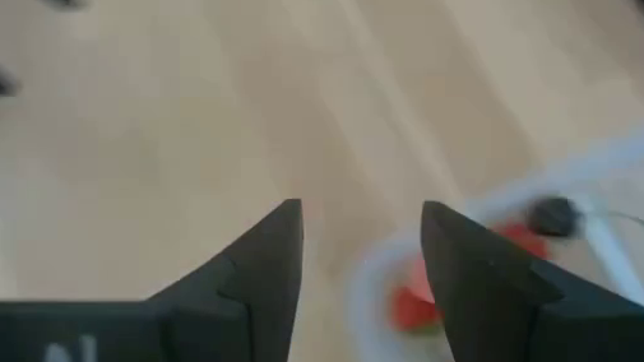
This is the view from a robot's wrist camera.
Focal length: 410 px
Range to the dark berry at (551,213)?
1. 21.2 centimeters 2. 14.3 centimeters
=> 1
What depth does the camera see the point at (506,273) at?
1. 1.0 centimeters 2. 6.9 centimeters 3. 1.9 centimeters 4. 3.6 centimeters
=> 2
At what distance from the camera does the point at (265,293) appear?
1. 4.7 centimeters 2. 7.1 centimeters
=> 2
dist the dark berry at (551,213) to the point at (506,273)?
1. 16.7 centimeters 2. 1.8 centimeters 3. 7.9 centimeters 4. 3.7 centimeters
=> 1
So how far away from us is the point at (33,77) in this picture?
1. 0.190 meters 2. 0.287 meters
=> 2
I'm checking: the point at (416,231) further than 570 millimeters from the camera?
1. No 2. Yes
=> 1
